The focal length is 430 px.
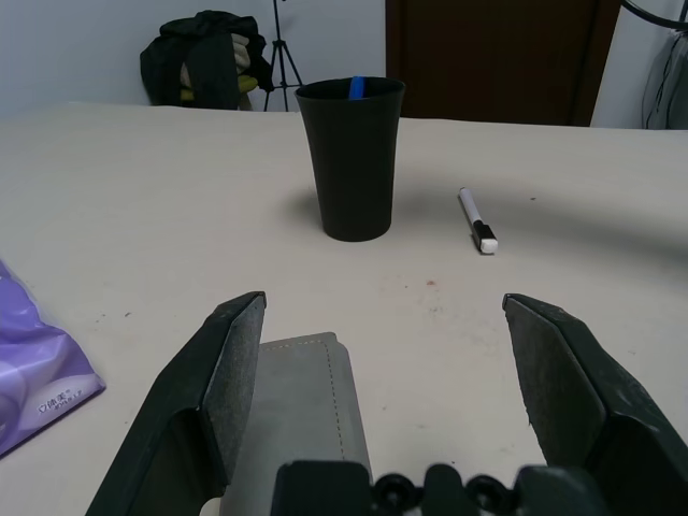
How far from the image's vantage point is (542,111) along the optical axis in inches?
84.87

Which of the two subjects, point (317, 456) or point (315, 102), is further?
point (315, 102)

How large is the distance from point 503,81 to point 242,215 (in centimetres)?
213.1

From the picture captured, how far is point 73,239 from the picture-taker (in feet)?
1.291

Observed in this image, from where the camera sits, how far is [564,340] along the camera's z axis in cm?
9.0

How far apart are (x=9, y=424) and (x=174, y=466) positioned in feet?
0.610

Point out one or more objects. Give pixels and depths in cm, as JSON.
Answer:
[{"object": "case", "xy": [306, 418], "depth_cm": 18.0}]

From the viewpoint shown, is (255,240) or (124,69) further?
(124,69)

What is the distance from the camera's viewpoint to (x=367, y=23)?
2247mm

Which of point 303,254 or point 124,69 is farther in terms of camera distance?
point 124,69

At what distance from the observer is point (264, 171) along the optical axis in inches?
19.96

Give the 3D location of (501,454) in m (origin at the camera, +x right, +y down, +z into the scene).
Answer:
(0.071, 0.086, 0.188)

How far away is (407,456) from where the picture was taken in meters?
0.191

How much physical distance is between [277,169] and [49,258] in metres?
0.253

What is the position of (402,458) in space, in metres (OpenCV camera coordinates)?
(0.027, 0.089, 0.190)

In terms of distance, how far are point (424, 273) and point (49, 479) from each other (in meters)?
0.244

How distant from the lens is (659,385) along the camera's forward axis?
0.694ft

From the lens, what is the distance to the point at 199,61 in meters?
1.519
